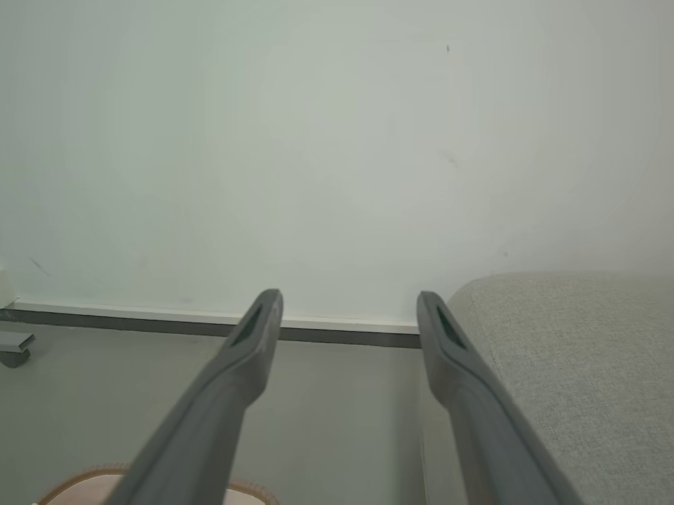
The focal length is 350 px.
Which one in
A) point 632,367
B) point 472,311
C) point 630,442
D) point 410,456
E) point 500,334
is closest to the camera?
point 630,442

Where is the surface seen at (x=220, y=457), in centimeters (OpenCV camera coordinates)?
(-2.3, 4.1, 6.6)

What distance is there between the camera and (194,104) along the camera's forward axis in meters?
0.608

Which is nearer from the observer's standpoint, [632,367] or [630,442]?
[630,442]

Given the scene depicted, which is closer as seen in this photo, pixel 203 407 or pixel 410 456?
pixel 203 407

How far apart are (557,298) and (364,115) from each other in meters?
0.403

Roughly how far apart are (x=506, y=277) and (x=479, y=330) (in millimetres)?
104

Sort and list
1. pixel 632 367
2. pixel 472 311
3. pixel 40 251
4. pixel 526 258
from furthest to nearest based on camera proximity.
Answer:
pixel 40 251 → pixel 526 258 → pixel 472 311 → pixel 632 367

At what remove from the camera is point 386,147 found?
59.4cm

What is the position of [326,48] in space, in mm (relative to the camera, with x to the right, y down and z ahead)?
(-16, -311, 544)

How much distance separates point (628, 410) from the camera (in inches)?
8.65

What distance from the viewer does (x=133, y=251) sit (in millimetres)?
759

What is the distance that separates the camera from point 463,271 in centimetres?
67.9

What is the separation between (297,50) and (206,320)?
23.13 inches

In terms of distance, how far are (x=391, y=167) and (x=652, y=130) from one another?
0.419 metres

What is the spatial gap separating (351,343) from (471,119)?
0.524 metres

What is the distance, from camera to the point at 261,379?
8.6cm

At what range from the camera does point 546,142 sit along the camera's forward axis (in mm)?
553

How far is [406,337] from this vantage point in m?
0.768

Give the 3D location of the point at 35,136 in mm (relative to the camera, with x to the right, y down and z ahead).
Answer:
(-566, -218, 669)

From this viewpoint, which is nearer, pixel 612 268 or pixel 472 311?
pixel 472 311

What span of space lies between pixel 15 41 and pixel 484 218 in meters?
0.867

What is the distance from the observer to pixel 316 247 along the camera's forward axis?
698 millimetres
